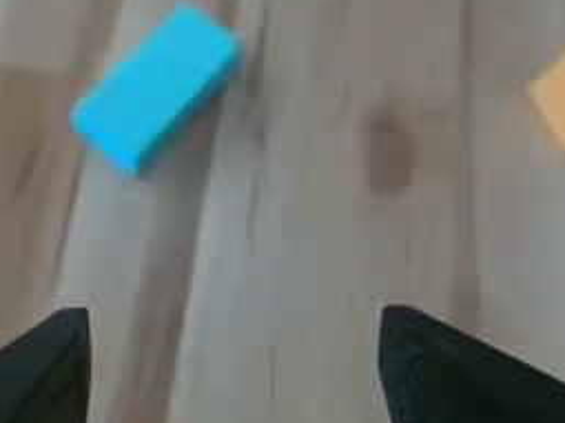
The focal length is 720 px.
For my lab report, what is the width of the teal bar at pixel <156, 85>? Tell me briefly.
Approximately 31 mm.
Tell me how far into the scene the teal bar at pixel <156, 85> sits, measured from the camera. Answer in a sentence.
It's about 249 mm away.
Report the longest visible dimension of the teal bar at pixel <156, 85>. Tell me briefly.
Around 64 mm long.
